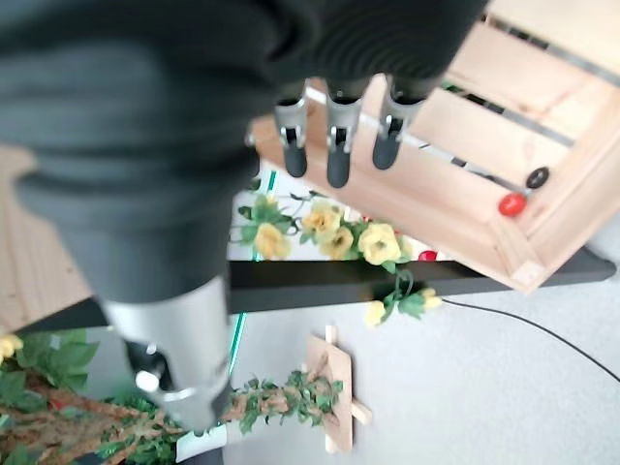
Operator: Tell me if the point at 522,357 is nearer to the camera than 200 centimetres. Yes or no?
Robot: yes
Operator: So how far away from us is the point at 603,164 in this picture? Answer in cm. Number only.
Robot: 31.2
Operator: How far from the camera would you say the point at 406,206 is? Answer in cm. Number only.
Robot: 35.6
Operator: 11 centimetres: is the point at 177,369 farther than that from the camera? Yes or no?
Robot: no
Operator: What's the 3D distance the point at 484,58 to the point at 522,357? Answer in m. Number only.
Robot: 0.655
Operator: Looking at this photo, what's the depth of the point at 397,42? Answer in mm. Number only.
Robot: 67
